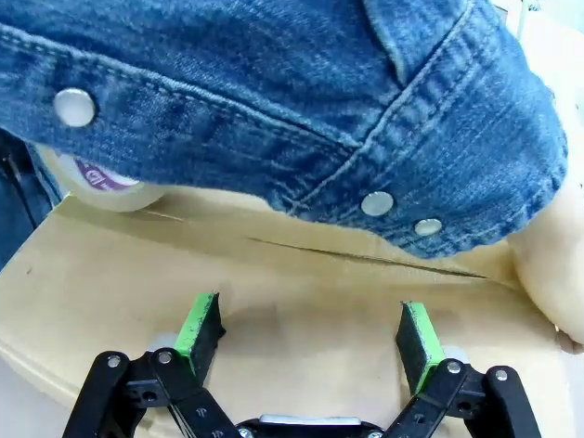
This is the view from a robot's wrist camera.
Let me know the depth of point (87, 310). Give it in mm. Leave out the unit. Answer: 147
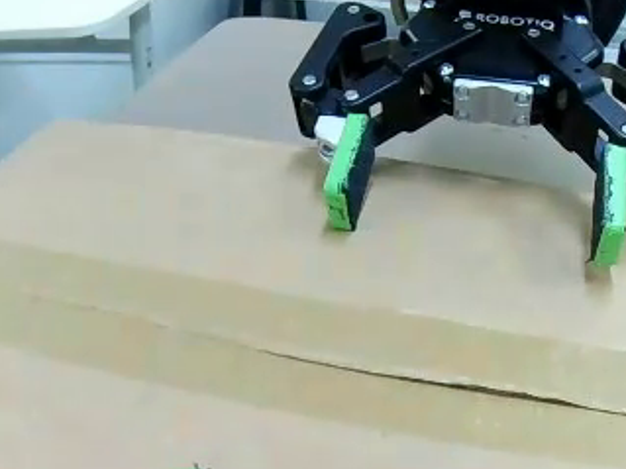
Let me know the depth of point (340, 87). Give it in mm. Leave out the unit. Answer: 243
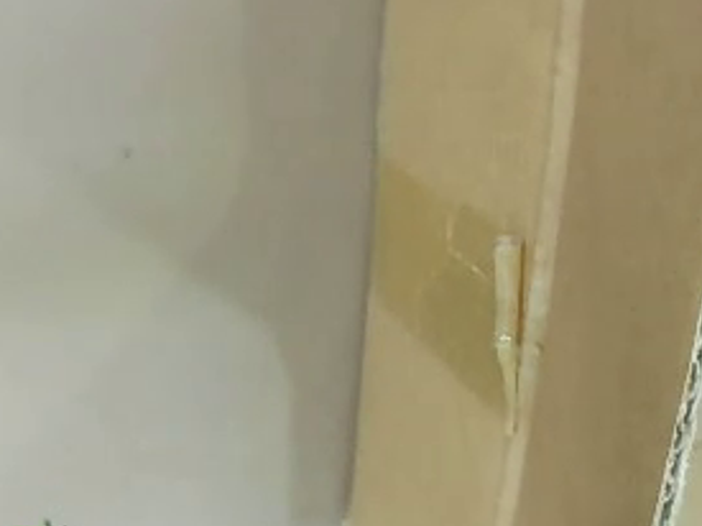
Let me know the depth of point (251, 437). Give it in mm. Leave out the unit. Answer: 276
